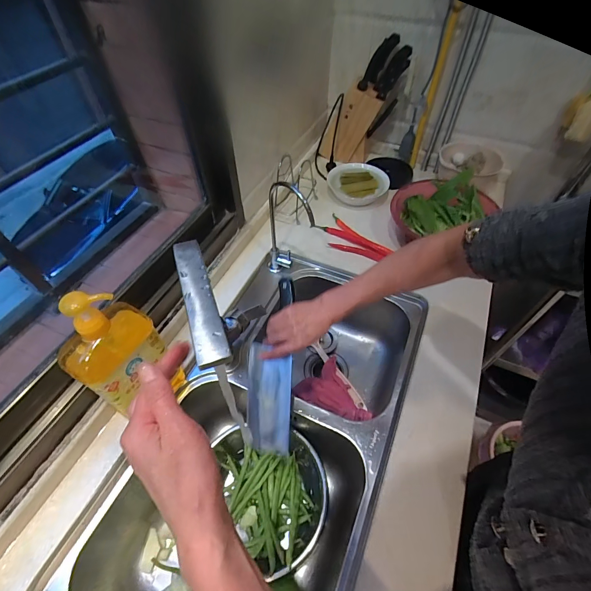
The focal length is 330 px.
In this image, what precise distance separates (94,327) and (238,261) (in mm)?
429

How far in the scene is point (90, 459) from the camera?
1.792 ft

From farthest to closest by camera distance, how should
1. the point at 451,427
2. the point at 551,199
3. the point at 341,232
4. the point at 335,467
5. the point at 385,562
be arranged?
the point at 551,199 > the point at 341,232 > the point at 335,467 > the point at 451,427 > the point at 385,562

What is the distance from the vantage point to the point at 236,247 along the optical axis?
0.828 meters

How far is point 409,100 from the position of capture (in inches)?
37.73

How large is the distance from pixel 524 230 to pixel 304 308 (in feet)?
1.076

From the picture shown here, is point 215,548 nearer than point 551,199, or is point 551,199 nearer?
point 215,548

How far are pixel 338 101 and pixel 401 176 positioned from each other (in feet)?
1.043

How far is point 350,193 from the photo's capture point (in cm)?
94.2

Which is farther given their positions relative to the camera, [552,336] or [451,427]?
[552,336]

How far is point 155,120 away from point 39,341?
1.749 feet

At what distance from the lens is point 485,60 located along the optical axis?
0.847 meters

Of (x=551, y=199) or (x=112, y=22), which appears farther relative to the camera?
(x=551, y=199)

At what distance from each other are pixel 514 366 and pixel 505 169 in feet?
2.057

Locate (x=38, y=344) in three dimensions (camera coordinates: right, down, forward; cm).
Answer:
(-51.6, 9.8, 66.6)

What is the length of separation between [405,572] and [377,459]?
0.496ft

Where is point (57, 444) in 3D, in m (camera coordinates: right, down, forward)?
(-0.376, 0.236, 0.523)

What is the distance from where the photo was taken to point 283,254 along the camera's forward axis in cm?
82.3

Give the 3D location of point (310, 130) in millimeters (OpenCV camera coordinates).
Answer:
(50, -530, 1067)

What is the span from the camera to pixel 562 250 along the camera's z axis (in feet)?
0.966

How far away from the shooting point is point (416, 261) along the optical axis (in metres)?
0.474

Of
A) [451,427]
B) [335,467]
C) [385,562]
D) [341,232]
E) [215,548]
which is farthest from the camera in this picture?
[341,232]

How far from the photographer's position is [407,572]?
0.458 m
